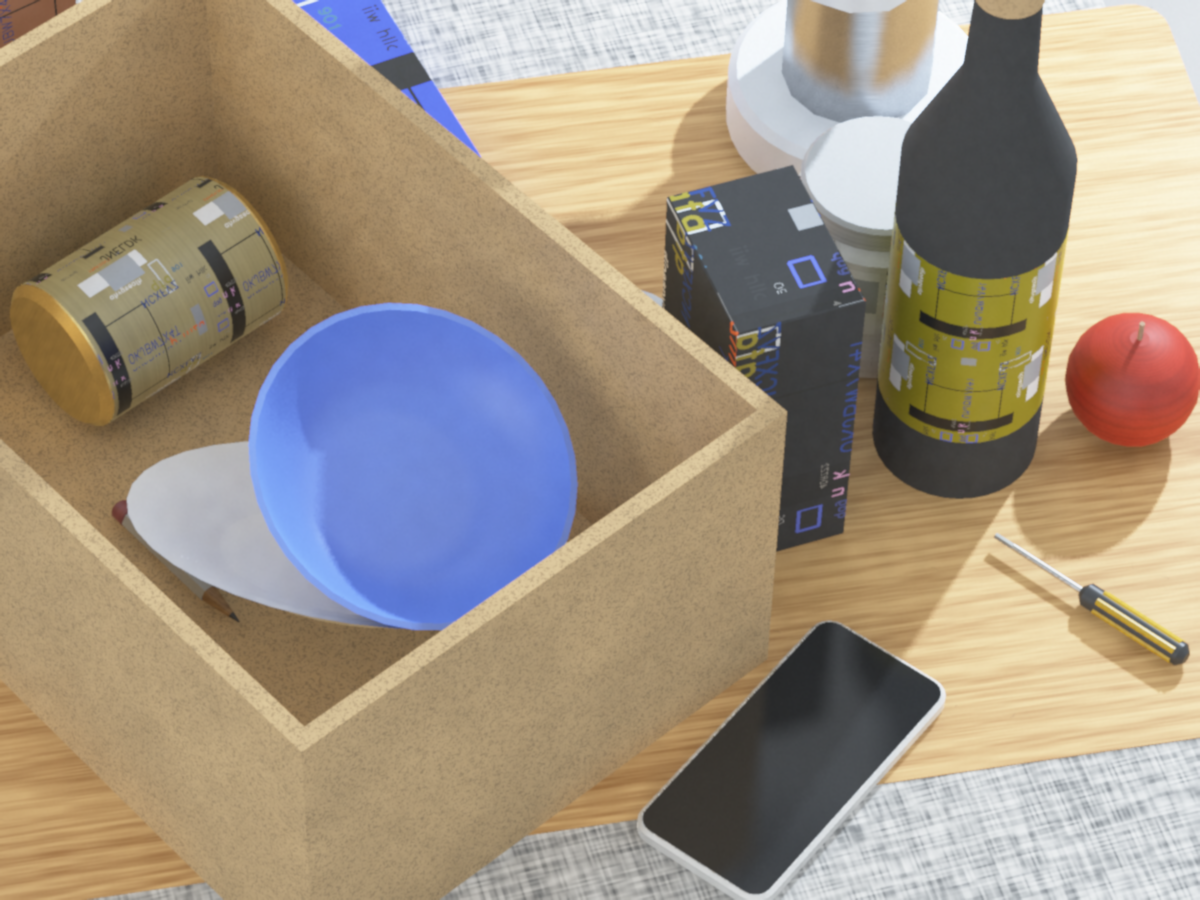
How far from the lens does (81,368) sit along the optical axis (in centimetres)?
197.8

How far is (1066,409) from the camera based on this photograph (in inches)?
80.42

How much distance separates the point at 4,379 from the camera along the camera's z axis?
203.9 cm

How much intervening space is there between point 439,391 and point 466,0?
36.7cm

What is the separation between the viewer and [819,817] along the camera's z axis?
188.4 cm

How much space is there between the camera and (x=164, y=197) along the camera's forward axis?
2.03 metres

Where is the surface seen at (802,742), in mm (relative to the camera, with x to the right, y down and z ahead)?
(88, 127, 1909)

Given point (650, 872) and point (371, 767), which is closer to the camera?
point (371, 767)

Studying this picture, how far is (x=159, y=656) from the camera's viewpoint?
1.77 m

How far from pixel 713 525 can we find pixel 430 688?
15.7 centimetres

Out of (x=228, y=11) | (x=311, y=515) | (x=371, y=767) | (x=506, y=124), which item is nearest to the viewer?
(x=371, y=767)

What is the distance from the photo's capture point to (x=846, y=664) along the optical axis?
193.6cm

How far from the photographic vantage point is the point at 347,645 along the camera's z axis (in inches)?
76.55

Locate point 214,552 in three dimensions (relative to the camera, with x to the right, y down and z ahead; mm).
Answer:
(-167, 44, 1907)

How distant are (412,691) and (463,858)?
14.4cm

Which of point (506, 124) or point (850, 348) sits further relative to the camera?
point (506, 124)

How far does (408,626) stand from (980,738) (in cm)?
26.7
